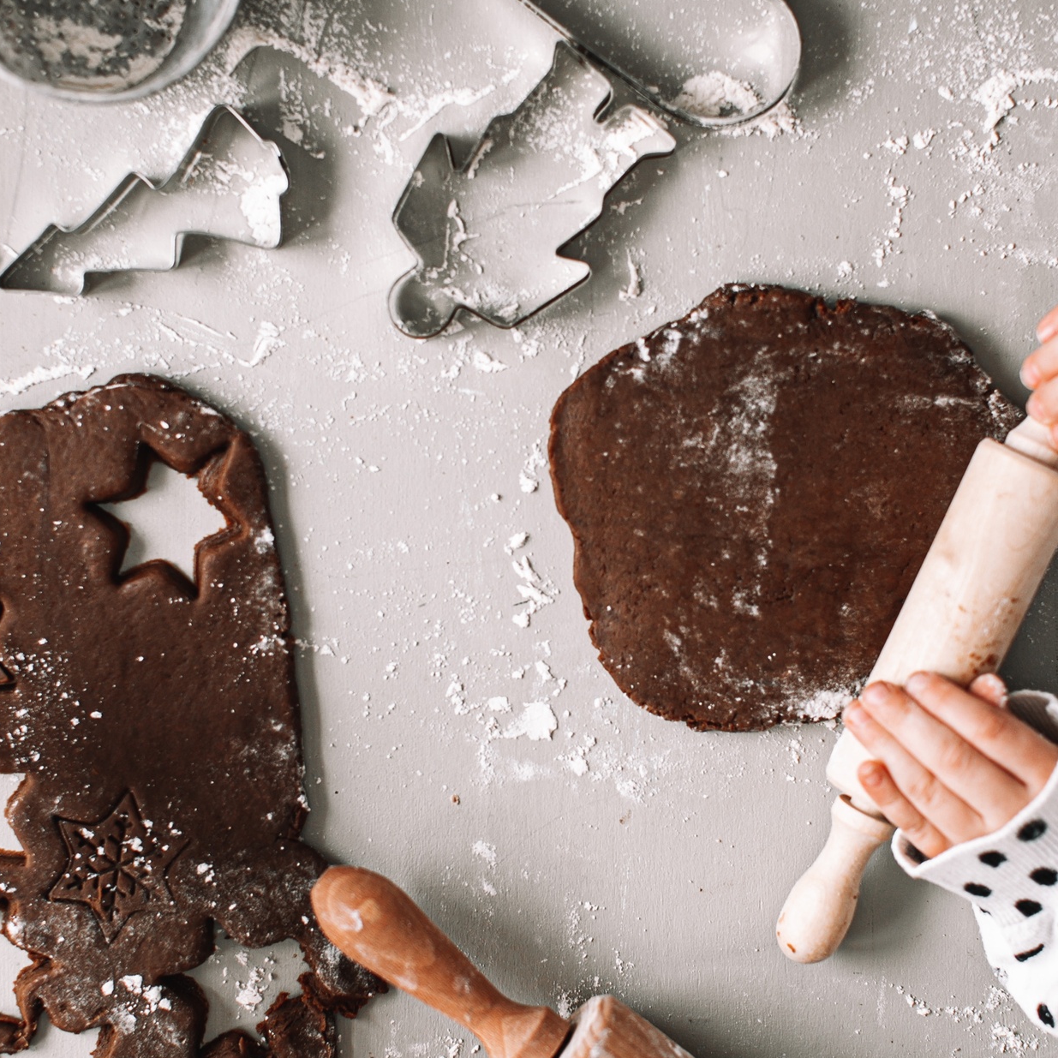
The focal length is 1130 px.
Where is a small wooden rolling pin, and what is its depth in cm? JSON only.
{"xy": [941, 642], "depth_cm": 42.0}
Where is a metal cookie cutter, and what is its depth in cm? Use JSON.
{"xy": [517, 200], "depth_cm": 45.9}
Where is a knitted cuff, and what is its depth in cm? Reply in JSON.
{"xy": [1037, 836], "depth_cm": 41.3}
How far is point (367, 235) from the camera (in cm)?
46.8
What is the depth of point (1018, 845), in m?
0.412
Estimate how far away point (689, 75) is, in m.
0.456
